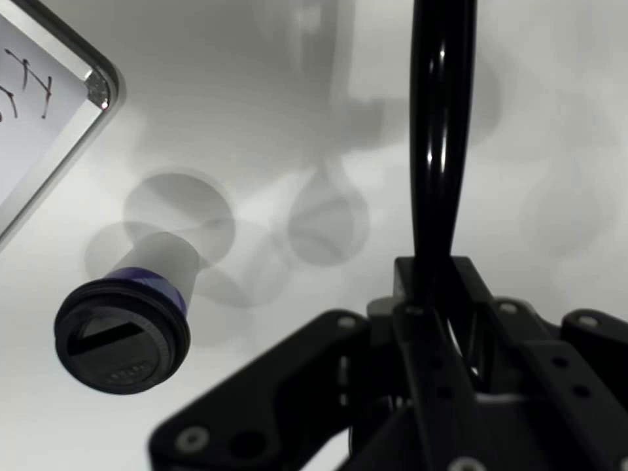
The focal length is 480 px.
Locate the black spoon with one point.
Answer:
[441,125]

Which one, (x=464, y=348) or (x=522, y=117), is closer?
(x=464, y=348)

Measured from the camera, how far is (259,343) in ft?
1.405

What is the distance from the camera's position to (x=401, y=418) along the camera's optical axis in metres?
0.089

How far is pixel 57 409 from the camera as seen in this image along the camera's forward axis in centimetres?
46.6

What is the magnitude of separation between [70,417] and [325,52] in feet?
1.346

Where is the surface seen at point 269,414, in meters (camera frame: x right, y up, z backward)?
(-0.008, -0.034, -0.091)

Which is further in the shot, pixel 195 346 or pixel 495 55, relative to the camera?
pixel 195 346

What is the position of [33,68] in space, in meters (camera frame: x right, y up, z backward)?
(-0.174, 0.104, -0.311)

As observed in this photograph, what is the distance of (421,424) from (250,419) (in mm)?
32

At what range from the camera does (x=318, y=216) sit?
1.205ft

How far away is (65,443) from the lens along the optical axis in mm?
489

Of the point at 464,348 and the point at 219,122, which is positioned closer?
the point at 464,348

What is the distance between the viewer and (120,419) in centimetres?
47.3

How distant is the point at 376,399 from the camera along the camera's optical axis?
0.125m

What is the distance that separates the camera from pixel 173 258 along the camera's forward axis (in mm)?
361

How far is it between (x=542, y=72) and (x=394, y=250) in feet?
0.544

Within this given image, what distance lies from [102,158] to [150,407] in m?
0.248

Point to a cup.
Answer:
[125,339]
